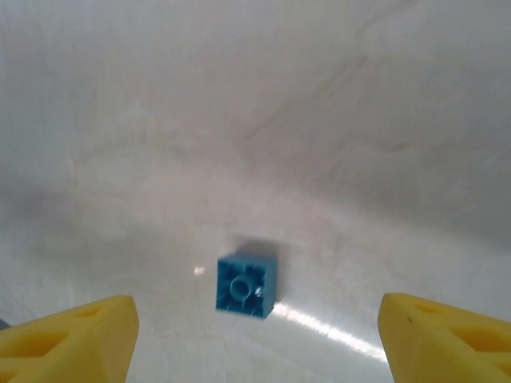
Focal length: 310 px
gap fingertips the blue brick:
9.4 cm
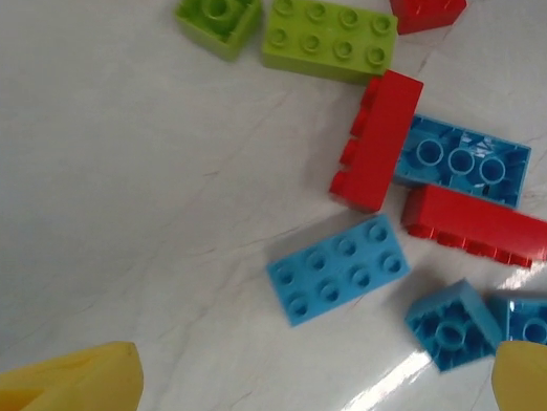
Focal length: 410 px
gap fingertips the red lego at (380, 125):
12.4 cm
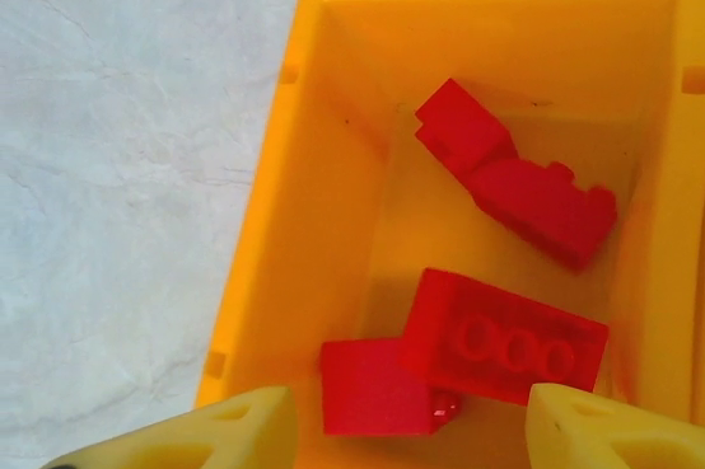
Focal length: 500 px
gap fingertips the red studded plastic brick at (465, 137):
11.0 cm
